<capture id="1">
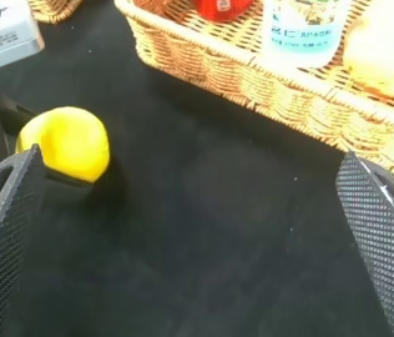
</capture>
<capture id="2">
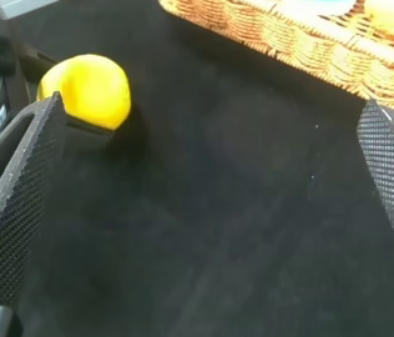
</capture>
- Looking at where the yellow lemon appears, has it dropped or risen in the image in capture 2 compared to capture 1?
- Risen.
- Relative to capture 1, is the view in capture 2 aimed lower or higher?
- Lower.
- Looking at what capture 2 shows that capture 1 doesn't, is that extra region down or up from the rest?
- Down.
